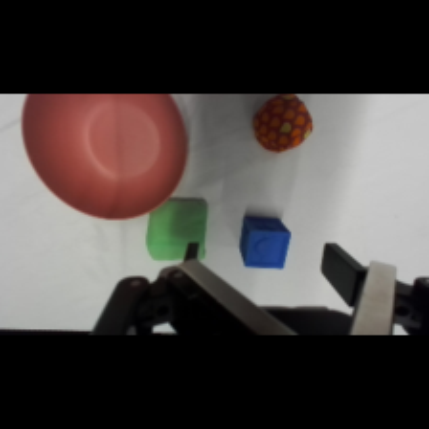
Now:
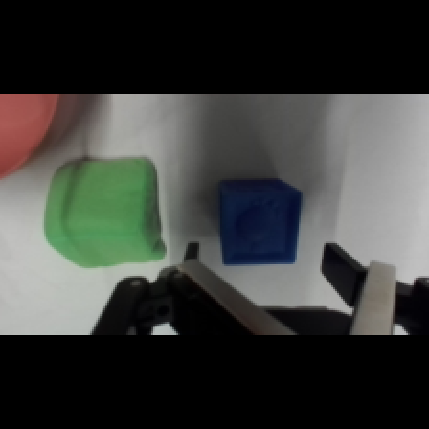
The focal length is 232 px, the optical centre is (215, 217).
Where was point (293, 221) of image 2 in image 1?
[285, 247]
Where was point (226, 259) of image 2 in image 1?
[246, 263]
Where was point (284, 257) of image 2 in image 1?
[278, 265]
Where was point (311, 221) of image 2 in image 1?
[294, 244]
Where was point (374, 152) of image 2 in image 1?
[333, 209]
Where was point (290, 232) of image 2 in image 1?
[282, 253]
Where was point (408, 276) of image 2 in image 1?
hidden
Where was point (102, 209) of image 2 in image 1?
[182, 231]
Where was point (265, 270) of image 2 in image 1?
[263, 271]
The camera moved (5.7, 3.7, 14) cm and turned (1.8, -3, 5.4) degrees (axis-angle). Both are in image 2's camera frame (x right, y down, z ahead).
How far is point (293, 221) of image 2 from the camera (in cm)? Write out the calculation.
Same point in image 1: (285, 247)
Lens distortion: small
Corrected for the turn = (285, 247) rotated by (-1.8, 3, -5.4) degrees = (302, 248)
Disparity in y = 248 - 221 = 27 px
Pixels from centre = 248 - 217 = 31 px
Depth = (focal length × move down - pixels from centre × move ahead) / disparity = (232 × 3.7 - 31 × 14) / 27 = (858.4 - 434) / 27 = 424.4 / 27 = 15.7 cm
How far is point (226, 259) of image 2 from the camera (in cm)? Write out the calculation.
Same point in image 1: (246, 263)
Lens distortion: small
Corrected for the turn = (246, 263) rotated by (-1.8, 3, -5.4) degrees = (263, 267)
Disparity in x = 263 - 226 = 37 px
Pixels from centre = 263 - 215 = 48 px
Depth = (focal length × move right - pixels from centre × move ahead) / disparity = (232 × 5.7 - 48 × 14) / 37 = (1322.4 - 672) / 37 = 650.4 / 37 = 17.6 cm
